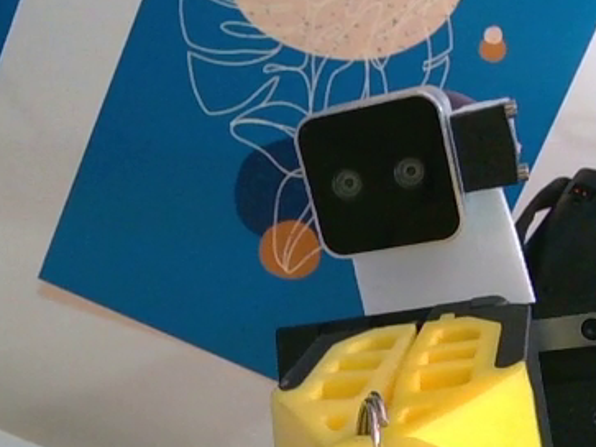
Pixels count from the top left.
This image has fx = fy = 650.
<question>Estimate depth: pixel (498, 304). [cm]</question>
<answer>16.0</answer>
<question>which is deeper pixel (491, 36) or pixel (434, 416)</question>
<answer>pixel (491, 36)</answer>
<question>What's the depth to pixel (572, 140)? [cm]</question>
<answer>61.3</answer>
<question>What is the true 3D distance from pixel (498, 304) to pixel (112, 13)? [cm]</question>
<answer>59.5</answer>
